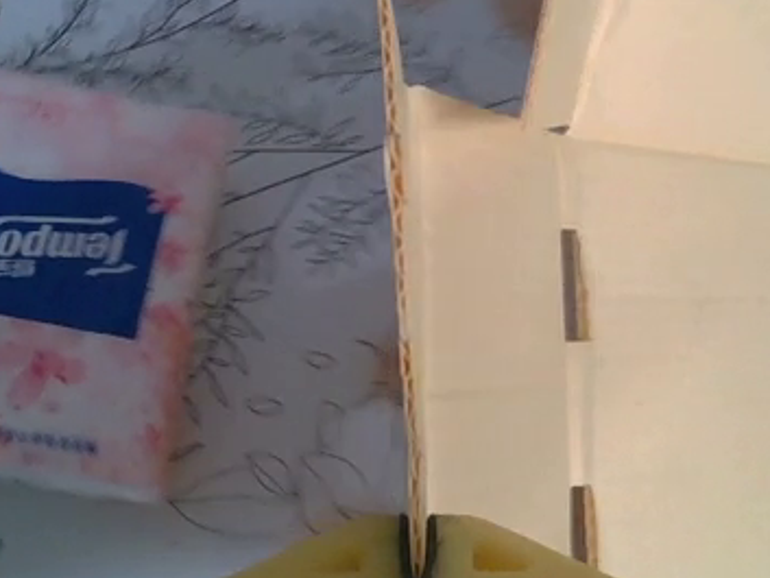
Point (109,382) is 2.9 cm above the table.
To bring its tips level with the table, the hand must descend 8.6 cm.
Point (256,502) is 0.0 cm above the table.
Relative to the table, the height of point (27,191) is 2.9 cm.
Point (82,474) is 2.8 cm above the table.
